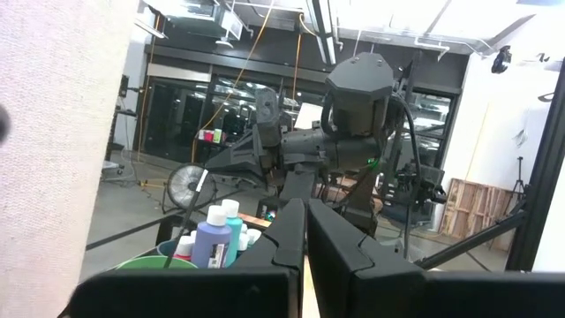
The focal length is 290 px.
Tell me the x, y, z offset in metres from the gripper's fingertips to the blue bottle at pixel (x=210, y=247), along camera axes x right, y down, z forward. (-0.113, 0.100, 0.287)
